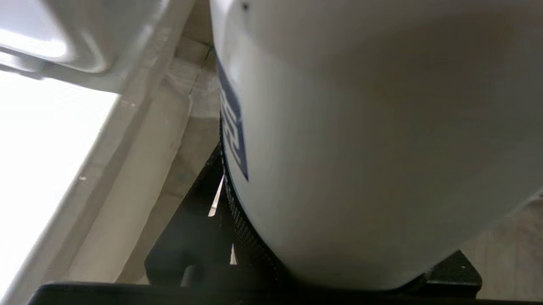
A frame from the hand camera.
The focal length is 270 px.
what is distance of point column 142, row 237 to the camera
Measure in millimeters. about 543 mm
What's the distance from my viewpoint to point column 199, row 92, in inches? about 26.2 in
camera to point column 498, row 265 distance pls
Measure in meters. about 0.651 m
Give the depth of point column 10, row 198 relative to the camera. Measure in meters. about 0.166 m
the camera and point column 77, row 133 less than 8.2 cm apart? nope
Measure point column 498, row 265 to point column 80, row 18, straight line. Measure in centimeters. about 89.3 cm
